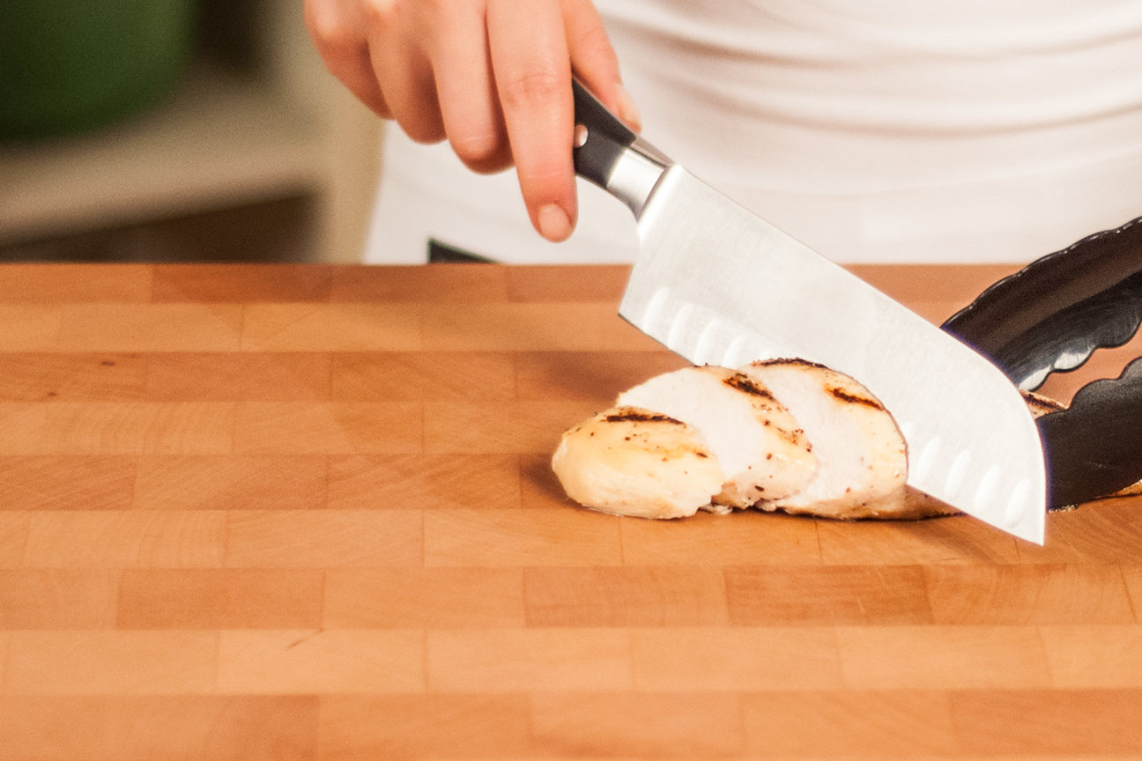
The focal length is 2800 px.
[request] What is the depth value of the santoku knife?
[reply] ~0.815 m
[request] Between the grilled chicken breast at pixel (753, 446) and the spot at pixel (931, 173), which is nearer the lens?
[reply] the grilled chicken breast at pixel (753, 446)
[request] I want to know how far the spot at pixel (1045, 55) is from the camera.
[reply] ~0.993 m
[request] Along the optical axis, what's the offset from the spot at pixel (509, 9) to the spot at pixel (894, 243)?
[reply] ~0.209 m
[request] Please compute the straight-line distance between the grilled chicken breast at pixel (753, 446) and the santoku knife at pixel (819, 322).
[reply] ~0.046 m
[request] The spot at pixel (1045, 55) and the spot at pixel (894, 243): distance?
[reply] ~0.086 m
